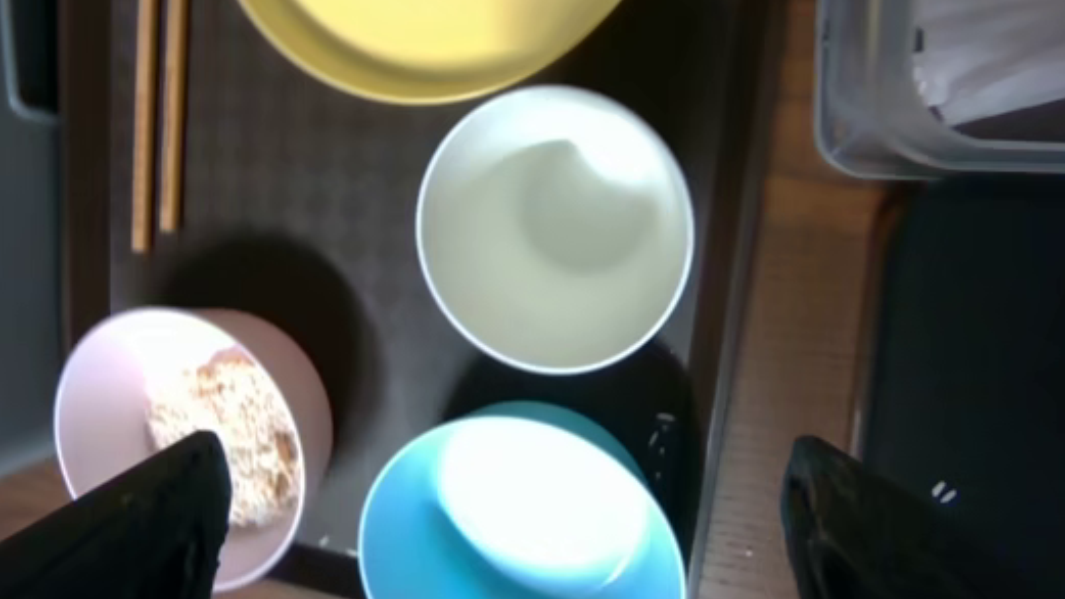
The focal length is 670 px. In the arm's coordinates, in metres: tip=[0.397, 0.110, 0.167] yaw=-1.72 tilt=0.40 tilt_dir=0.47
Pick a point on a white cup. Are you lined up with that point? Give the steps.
White cup: at (554, 213)
Going straight down, the gripper lands at: (584, 333)
Error right in the image ≈ -0.020 m
Error up in the image ≈ 0.032 m
Image right, in the arm's axes = (cos(yaw), sin(yaw)) = (cos(-1.72), sin(-1.72)) = (-0.149, -0.989)
Image up, in the arm's axes = (-sin(yaw), cos(yaw)) = (0.989, -0.149)
Move = error right · image right + error up · image up = -0.020 · (-0.149, -0.989) + 0.032 · (0.989, -0.149) = (0.035, 0.015) m
Target = tip + move = (0.397, 0.110) + (0.035, 0.015) = (0.432, 0.125) m
Distance to move = √(0.035² + 0.015²) = 0.038 m
Lined up (within 0.02 m)? 0.038 ≥ 0.02, so no
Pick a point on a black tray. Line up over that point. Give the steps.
Black tray: at (291, 252)
Going straight down, the gripper lands at: (584, 333)
Error right in the image ≈ -0.137 m
Error up in the image ≈ 0.014 m
Image right, in the arm's axes = (cos(yaw), sin(yaw)) = (cos(-1.72), sin(-1.72)) = (-0.149, -0.989)
Image up, in the arm's axes = (-sin(yaw), cos(yaw)) = (0.989, -0.149)
Move = error right · image right + error up · image up = -0.137 · (-0.149, -0.989) + 0.014 · (0.989, -0.149) = (0.034, 0.133) m
Target = tip + move = (0.397, 0.110) + (0.034, 0.133) = (0.431, 0.243) m
Distance to move = √(0.034² + 0.133²) = 0.137 m
Already lined up (within 0.02 m)? 0.137 ≥ 0.02, so no
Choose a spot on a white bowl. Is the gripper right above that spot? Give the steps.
White bowl: at (150, 342)
Going straight down, the gripper lands at: (584, 333)
Error right in the image ≈ -0.195 m
Error up in the image ≈ -0.025 m
Image right, in the arm's axes = (cos(yaw), sin(yaw)) = (cos(-1.72), sin(-1.72)) = (-0.149, -0.989)
Image up, in the arm's axes = (-sin(yaw), cos(yaw)) = (0.989, -0.149)
Move = error right · image right + error up · image up = -0.195 · (-0.149, -0.989) + (-0.025) · (0.989, -0.149) = (0.004, 0.197) m
Target = tip + move = (0.397, 0.110) + (0.004, 0.197) = (0.401, 0.307) m
Distance to move = √(0.004² + 0.197²) = 0.197 m
Lined up (within 0.02 m)? 0.197 ≥ 0.02, so no
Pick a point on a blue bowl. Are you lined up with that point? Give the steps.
Blue bowl: at (432, 579)
Going straight down, the gripper lands at: (584, 333)
Error right in the image ≈ -0.066 m
Error up in the image ≈ -0.118 m
Image right, in the arm's axes = (cos(yaw), sin(yaw)) = (cos(-1.72), sin(-1.72)) = (-0.149, -0.989)
Image up, in the arm's axes = (-sin(yaw), cos(yaw)) = (0.989, -0.149)
Move = error right · image right + error up · image up = -0.066 · (-0.149, -0.989) + (-0.118) · (0.989, -0.149) = (-0.107, 0.083) m
Target = tip + move = (0.397, 0.110) + (-0.107, 0.083) = (0.290, 0.193) m
Distance to move = √((-0.107)² + 0.083²) = 0.135 m
Lined up (within 0.02 m)? 0.135 ≥ 0.02, so no
